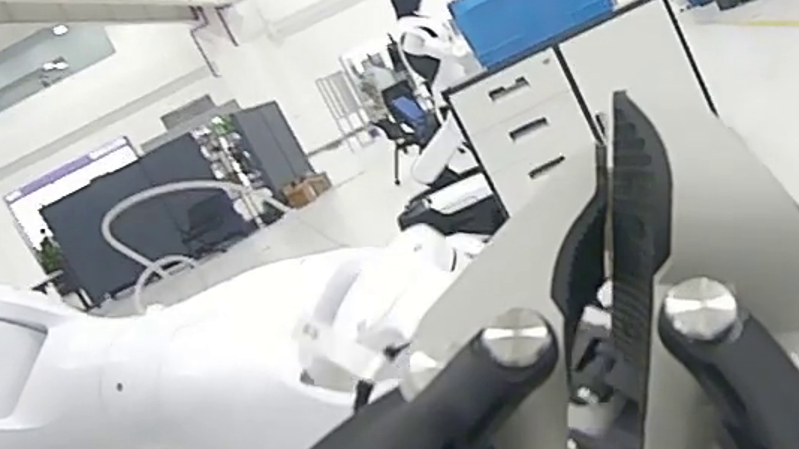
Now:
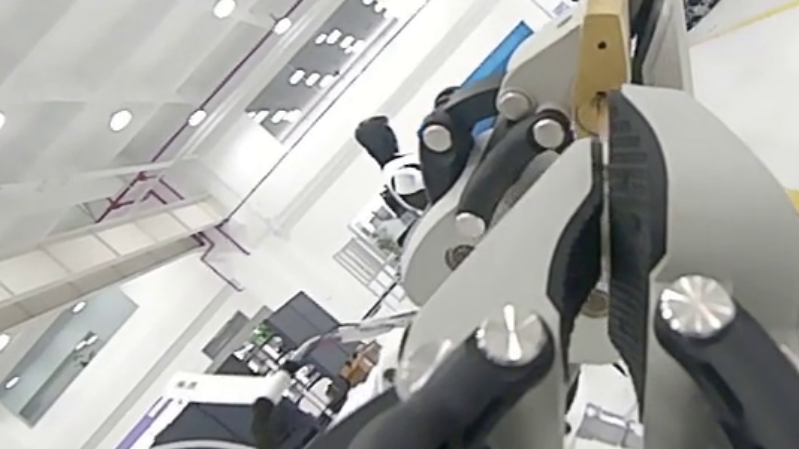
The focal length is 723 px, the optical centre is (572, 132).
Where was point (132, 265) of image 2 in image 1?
[124, 11]
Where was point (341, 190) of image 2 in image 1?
[346, 22]
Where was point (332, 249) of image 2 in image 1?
[318, 73]
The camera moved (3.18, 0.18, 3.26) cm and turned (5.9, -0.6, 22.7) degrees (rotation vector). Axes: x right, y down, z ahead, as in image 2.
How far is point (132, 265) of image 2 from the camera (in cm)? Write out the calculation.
Same point in image 1: (124, 11)
Lens distortion: too large to triangulate
Estimated depth: about 656.5 cm
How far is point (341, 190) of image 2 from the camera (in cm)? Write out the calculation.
Same point in image 1: (346, 22)
Lens distortion: small
With the camera's turn undone = (346, 22) rotated by (-5.9, 0.6, -22.7) degrees = (345, 189)
Parallax in x = 345 - 341 = 4 px, too small to triangulate
Estimated depth: about 680.8 cm
